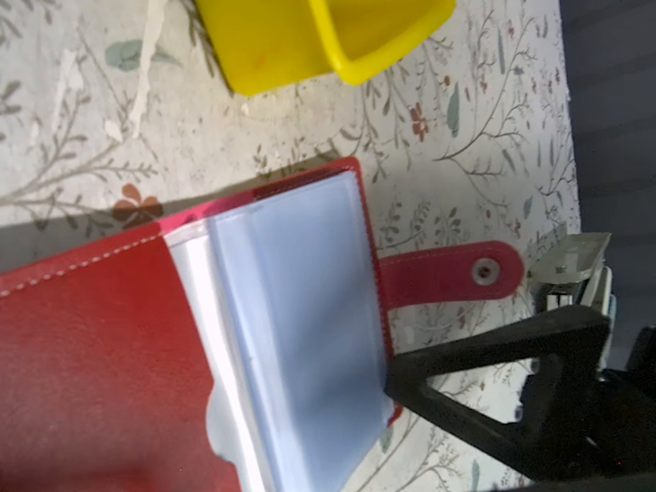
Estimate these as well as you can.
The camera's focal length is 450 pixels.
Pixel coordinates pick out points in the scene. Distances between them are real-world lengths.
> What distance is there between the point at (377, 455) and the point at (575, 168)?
Roughly 0.515 meters in a straight line.
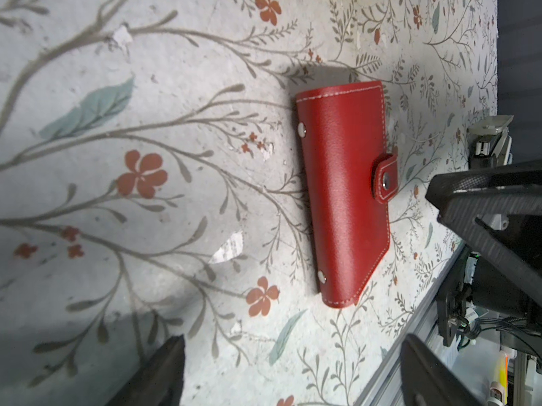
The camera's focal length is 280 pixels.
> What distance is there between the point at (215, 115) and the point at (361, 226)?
Roughly 0.090 meters in a straight line.
